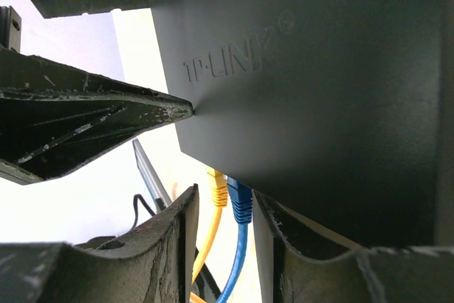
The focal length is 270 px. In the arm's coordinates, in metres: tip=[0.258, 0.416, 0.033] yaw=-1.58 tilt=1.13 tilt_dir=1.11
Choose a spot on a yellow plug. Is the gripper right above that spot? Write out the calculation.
Yellow plug: pixel (219, 190)
Going straight down, the gripper lands at: (227, 190)
Gap right in the picture ≈ -0.016 m
Gap up in the picture ≈ -0.011 m
Picture right, in the arm's axes = (cos(yaw), sin(yaw)) = (cos(-1.58), sin(-1.58)) = (-0.009, -1.000)
Picture up, in the arm's axes = (-sin(yaw), cos(yaw)) = (1.000, -0.009)
Move = gap right × picture right + gap up × picture up = -0.016 × (-0.009, -1.000) + (-0.011) × (1.000, -0.009) = (-0.011, 0.016) m
Goal = tip + move = (0.258, 0.416) + (-0.011, 0.016) = (0.247, 0.432) m
Distance to move = √((-0.011)² + 0.016²) = 0.019 m
Lined up (within 0.02 m)? 0.019 < 0.02, so yes
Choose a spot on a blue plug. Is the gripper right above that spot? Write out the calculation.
Blue plug: pixel (239, 202)
Going straight down, the gripper lands at: (227, 190)
Gap right in the picture ≈ 0.011 m
Gap up in the picture ≈ -0.002 m
Picture right, in the arm's axes = (cos(yaw), sin(yaw)) = (cos(-1.58), sin(-1.58)) = (-0.009, -1.000)
Picture up, in the arm's axes = (-sin(yaw), cos(yaw)) = (1.000, -0.009)
Move = gap right × picture right + gap up × picture up = 0.011 × (-0.009, -1.000) + (-0.002) × (1.000, -0.009) = (-0.002, -0.011) m
Goal = tip + move = (0.258, 0.416) + (-0.002, -0.011) = (0.256, 0.405) m
Distance to move = √((-0.002)² + (-0.011)²) = 0.011 m
Lined up (within 0.02 m)? 0.011 < 0.02, so yes
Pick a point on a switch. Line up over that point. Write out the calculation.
Switch: pixel (319, 125)
Going straight down, the gripper lands at: (227, 190)
Gap right in the picture ≈ 0.066 m
Gap up in the picture ≈ 0.062 m
Picture right, in the arm's axes = (cos(yaw), sin(yaw)) = (cos(-1.58), sin(-1.58)) = (-0.009, -1.000)
Picture up, in the arm's axes = (-sin(yaw), cos(yaw)) = (1.000, -0.009)
Move = gap right × picture right + gap up × picture up = 0.066 × (-0.009, -1.000) + 0.062 × (1.000, -0.009) = (0.061, -0.067) m
Goal = tip + move = (0.258, 0.416) + (0.061, -0.067) = (0.319, 0.349) m
Distance to move = √(0.061² + (-0.067)²) = 0.091 m
Lined up before moving (within 0.02 m)? 0.091 ≥ 0.02, so no
